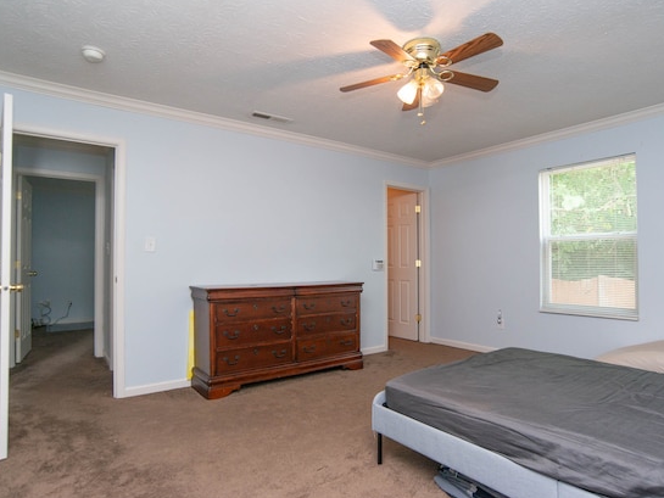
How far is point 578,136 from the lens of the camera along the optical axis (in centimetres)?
422

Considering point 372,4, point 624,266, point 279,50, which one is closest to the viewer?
point 372,4

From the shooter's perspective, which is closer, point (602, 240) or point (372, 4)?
point (372, 4)

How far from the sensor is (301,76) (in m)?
2.98

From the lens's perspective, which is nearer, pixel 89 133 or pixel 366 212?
pixel 89 133

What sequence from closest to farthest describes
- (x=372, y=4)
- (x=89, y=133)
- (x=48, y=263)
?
(x=372, y=4) → (x=89, y=133) → (x=48, y=263)

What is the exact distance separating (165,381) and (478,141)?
4062 millimetres

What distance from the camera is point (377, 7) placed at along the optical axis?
2.17 metres

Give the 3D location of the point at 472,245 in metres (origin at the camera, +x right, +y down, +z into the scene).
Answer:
(1.75, -0.05, 5.17)

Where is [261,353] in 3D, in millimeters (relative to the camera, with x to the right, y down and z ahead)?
(-623, 919, 3608)

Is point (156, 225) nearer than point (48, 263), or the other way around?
point (156, 225)

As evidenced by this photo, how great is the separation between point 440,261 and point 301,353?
255 centimetres

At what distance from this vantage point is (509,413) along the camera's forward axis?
1.80 metres

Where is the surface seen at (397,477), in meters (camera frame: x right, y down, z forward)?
(0.34, 1.20, 2.16)

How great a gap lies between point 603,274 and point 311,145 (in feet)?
10.7

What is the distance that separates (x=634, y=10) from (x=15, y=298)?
18.6ft

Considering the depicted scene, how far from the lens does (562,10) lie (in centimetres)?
221

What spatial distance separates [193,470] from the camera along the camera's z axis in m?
2.23

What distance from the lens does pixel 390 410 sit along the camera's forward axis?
2197 millimetres

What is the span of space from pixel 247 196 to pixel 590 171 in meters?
3.47

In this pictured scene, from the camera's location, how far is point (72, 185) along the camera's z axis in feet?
20.9

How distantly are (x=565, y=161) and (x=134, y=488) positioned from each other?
15.1 feet

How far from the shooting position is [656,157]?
12.1 feet
